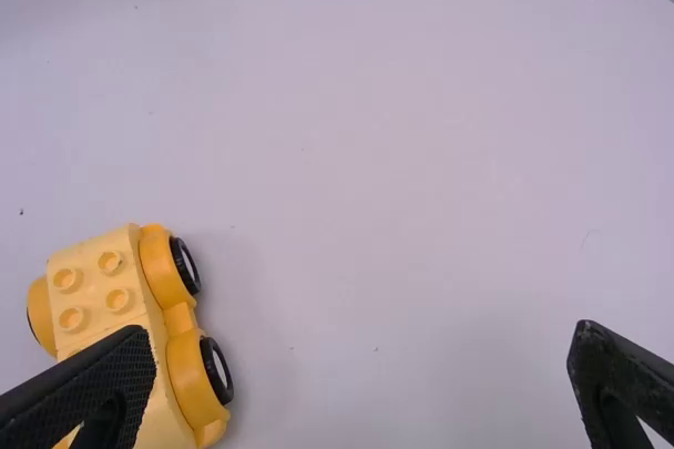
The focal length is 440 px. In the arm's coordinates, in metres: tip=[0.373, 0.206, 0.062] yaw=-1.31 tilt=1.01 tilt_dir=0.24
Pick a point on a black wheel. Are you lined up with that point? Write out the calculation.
Black wheel: pixel (213, 357)
Spot straight below the gripper: (353, 399)
Error right in the picture ≈ -0.054 m
Error up in the picture ≈ 0.012 m
Picture right, in the arm's axes = (cos(yaw), sin(yaw)) = (cos(-1.31), sin(-1.31)) = (0.258, -0.966)
Picture up, in the arm's axes = (-sin(yaw), cos(yaw)) = (0.966, 0.258)
Move = error right * picture right + error up * picture up = -0.054 * (0.258, -0.966) + 0.012 * (0.966, 0.258) = (-0.002, 0.055) m
Goal = tip + move = (0.373, 0.206) + (-0.002, 0.055) = (0.371, 0.261) m
Length of the move = sqrt((-0.002)^2 + 0.055^2) = 0.055 m
Lined up (within 0.02 m)? 0.055 >= 0.02, so no
